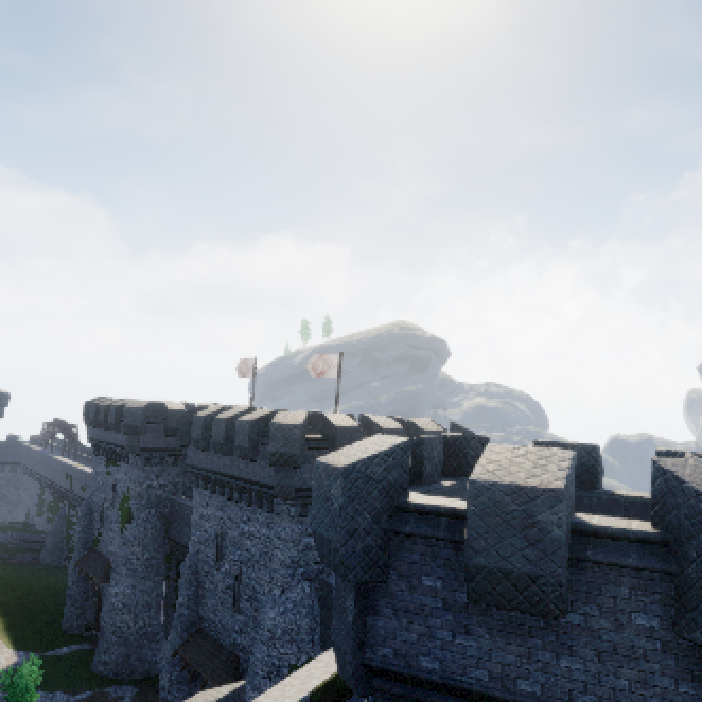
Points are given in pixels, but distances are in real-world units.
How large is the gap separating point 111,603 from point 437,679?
128 ft

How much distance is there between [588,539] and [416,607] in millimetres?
2831

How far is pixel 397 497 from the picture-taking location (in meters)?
11.2

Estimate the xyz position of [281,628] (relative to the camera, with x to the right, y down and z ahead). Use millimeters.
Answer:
(-2961, 11613, 28129)

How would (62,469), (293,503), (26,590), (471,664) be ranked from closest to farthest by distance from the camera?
1. (471,664)
2. (293,503)
3. (26,590)
4. (62,469)

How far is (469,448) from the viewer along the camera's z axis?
16.0 metres

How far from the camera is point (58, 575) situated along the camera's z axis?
210 feet

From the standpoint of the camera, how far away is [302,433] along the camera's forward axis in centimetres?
2852

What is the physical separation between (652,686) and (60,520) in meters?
70.0

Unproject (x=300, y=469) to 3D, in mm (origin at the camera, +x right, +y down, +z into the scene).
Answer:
(-2236, 5212, 28864)

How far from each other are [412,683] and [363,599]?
1436 millimetres

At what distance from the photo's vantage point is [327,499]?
11.2m

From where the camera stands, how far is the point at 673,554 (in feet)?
31.1

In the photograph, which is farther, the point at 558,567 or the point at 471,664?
the point at 471,664

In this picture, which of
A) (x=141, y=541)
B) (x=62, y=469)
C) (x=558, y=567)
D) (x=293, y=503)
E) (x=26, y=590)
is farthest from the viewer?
(x=62, y=469)

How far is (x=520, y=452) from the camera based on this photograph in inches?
427

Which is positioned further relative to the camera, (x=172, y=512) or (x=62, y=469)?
(x=62, y=469)

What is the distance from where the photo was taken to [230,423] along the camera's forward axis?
32251 mm

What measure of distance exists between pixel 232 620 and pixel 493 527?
82.5ft

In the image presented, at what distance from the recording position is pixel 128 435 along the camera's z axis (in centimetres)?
4462

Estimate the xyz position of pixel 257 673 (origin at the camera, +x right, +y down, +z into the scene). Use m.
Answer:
(-3.95, 13.55, 28.34)

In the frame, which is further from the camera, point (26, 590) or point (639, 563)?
point (26, 590)

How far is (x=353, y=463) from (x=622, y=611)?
14.1ft
